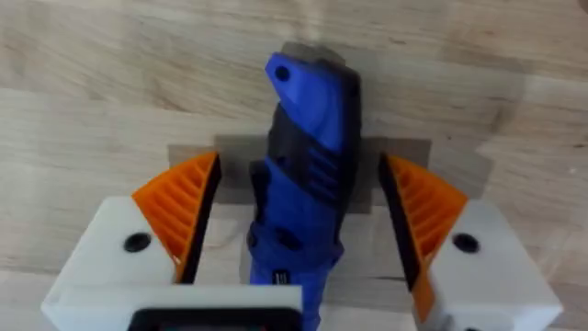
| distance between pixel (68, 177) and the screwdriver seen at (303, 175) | 15 cm |
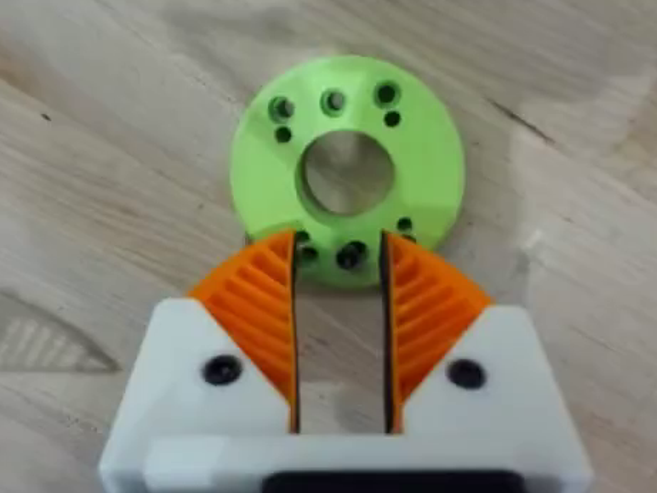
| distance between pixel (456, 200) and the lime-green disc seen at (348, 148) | 5 cm |
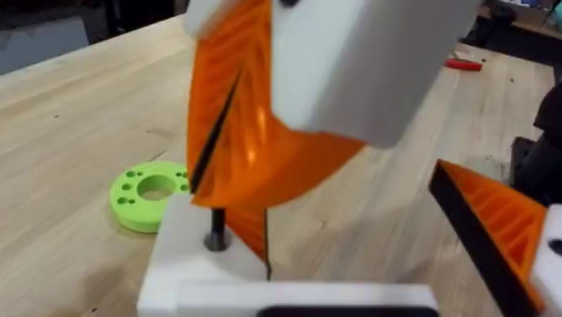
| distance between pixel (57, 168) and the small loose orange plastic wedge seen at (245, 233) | 36 cm |
